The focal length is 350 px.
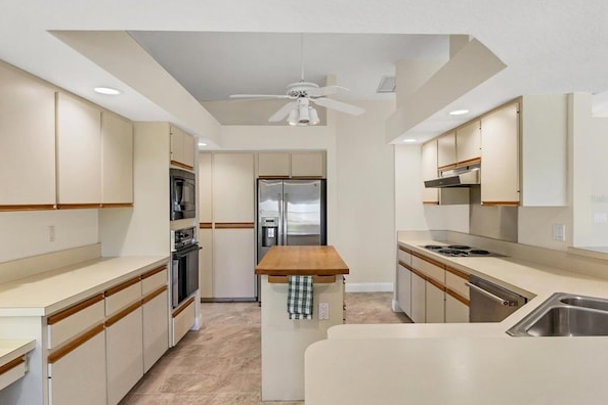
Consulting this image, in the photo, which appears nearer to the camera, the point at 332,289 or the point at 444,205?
the point at 332,289

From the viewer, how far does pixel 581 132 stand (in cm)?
241

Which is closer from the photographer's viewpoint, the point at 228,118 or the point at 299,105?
the point at 299,105

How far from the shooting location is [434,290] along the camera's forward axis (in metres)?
3.31

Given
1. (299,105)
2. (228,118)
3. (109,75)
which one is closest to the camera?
(109,75)

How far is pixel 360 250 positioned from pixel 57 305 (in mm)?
4245

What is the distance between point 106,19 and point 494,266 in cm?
282

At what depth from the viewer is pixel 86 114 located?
2466mm

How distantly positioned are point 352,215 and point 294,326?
10.0ft

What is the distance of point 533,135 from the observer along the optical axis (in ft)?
8.00

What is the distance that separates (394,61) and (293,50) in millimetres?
1160

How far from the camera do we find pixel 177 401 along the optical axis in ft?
8.08

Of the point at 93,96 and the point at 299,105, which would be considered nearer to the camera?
the point at 93,96

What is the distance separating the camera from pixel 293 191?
15.3ft

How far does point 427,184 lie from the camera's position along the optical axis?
148 inches

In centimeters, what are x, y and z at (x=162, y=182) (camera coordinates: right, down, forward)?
(-130, -18, 321)

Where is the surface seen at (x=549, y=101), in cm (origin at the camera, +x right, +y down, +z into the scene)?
(168, -69, 243)

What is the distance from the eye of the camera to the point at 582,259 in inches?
93.5

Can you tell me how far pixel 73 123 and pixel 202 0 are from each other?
1.58 m

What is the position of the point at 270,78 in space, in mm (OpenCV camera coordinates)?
(-428, -1598, 4514)

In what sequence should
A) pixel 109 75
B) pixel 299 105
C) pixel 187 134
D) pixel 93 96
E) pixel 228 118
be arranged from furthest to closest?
pixel 228 118, pixel 187 134, pixel 299 105, pixel 93 96, pixel 109 75

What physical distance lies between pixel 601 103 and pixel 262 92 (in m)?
3.76

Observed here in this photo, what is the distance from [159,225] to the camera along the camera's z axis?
321 centimetres
